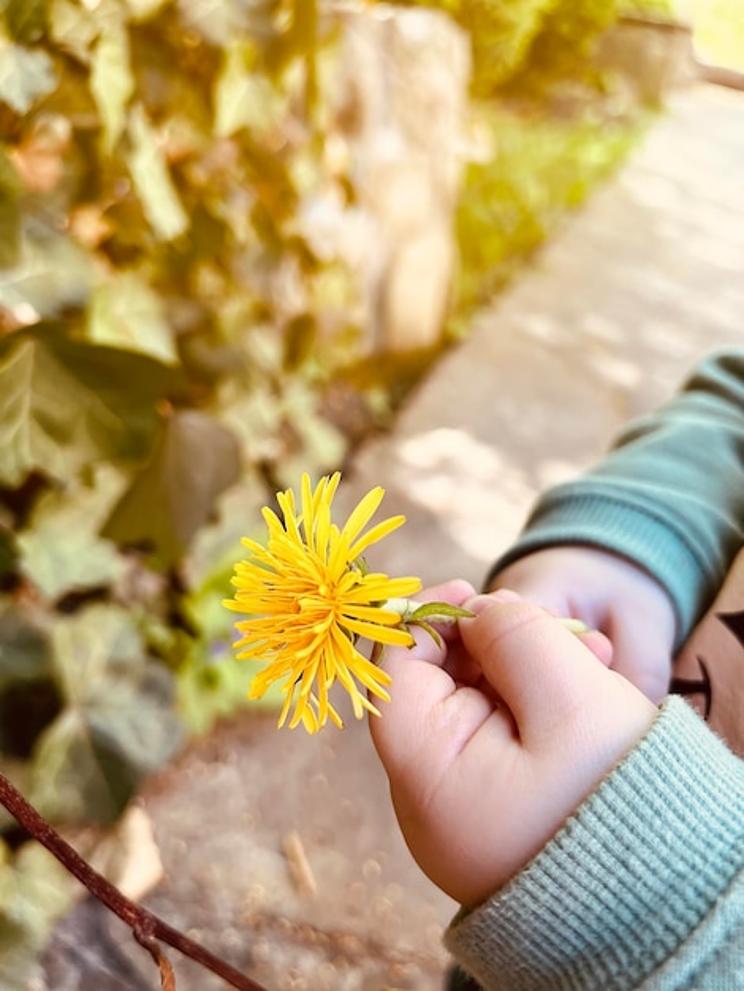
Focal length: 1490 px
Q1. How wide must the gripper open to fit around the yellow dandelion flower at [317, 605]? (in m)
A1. 0.039 m.

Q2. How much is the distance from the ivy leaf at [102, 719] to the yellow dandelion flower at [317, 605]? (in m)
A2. 0.214 m.

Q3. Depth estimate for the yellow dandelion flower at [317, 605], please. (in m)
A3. 0.227 m.

